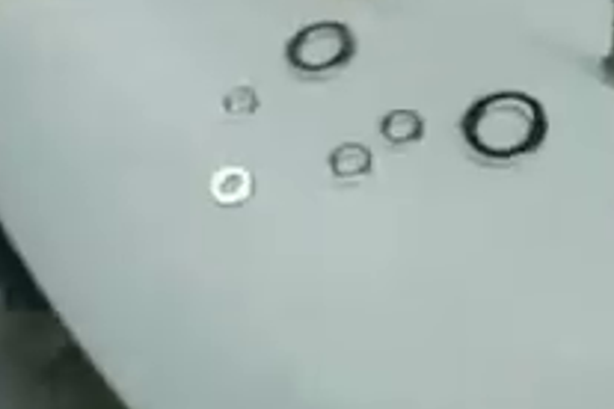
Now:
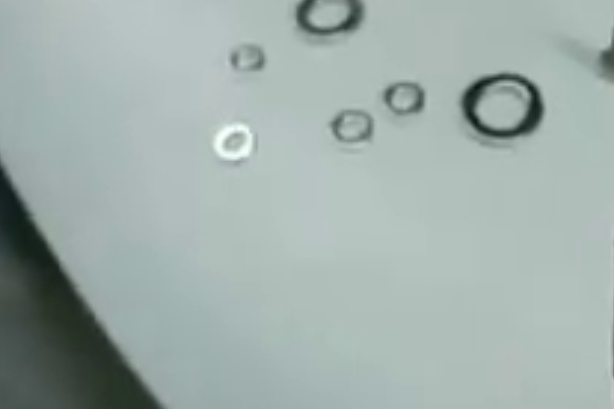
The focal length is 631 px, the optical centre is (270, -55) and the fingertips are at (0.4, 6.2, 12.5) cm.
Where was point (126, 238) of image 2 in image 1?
[125, 289]
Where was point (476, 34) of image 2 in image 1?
[470, 54]
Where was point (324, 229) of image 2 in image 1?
[326, 267]
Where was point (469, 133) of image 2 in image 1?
[470, 156]
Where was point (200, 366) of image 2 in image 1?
out of view
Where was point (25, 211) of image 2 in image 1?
[23, 267]
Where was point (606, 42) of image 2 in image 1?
[606, 48]
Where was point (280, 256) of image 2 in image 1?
[282, 298]
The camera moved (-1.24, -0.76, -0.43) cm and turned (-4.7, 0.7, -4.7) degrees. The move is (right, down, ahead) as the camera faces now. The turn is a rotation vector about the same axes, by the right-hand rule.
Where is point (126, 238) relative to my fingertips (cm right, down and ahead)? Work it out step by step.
In image 1: (125, 289)
Lens distortion: too large to triangulate
Estimated depth ≈ 24.6 cm
Right of the camera ≈ -6.2 cm
Down from the camera ≈ 12.6 cm
Offset = (right, down, depth) - fingertips = (-6.2, 12.6, 24.6) - (0.4, 6.2, 12.5) = (-6.6, 6.4, 12.1) cm
Between the fingers? no
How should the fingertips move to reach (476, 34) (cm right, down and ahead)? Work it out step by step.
In image 1: (470, 54)
Lens distortion: small
With the camera's turn undone = (470, 54) rotated by (4.7, -0.7, 4.7) degrees = (452, 16)
Shift in x = 452 - 476 = -24 px
Pixels from centre = 452 - 270 = 182 px
Depth = (focal length × move right - pixels from centre × move ahead) / shift = (631 × (-1.24) - 182 × (-0.43)) / (-24) = (-782.44 - (-78.26)) / (-24) = -704.18 / (-24) = 29.3 cm
Right of the camera ≈ 10.0 cm
Down from the camera ≈ 4.3 cm
Offset = (right, down, depth) - fingertips = (10.0, 4.3, 29.3) - (0.4, 6.2, 12.5) = (9.6, -1.9, 16.8) cm
Between the fingers? no
